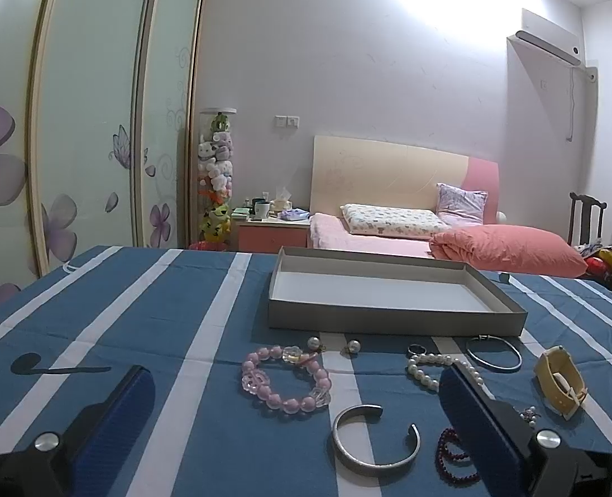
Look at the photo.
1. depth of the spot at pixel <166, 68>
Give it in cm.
Roughly 167.1 cm.
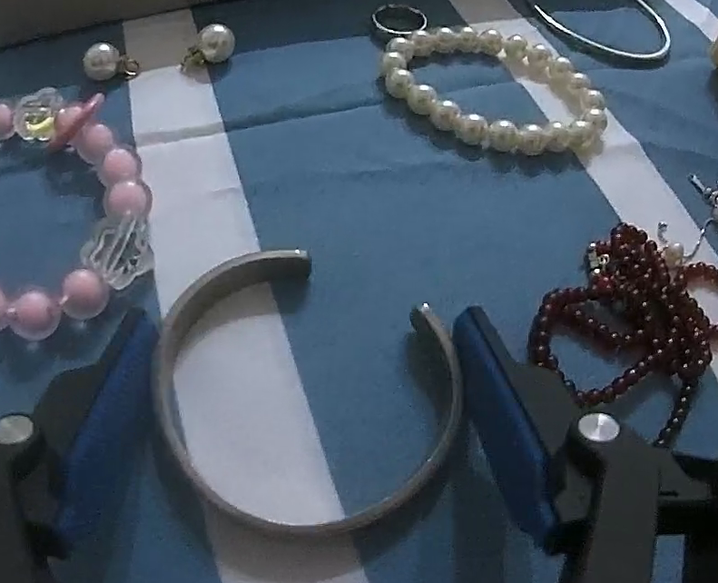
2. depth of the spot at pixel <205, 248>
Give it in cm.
Roughly 13.8 cm.
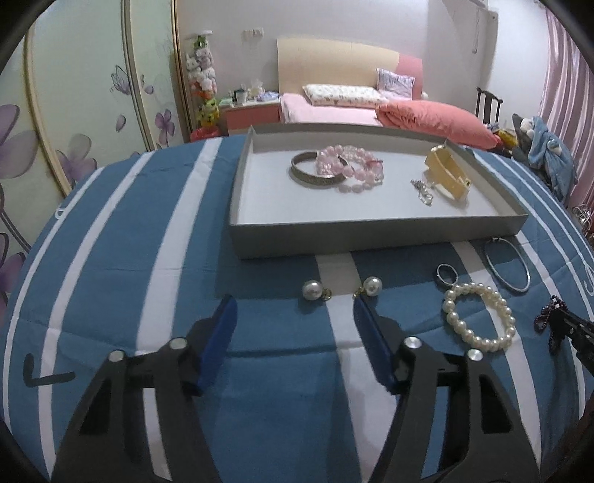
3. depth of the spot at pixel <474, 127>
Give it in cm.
Roughly 91.4 cm.
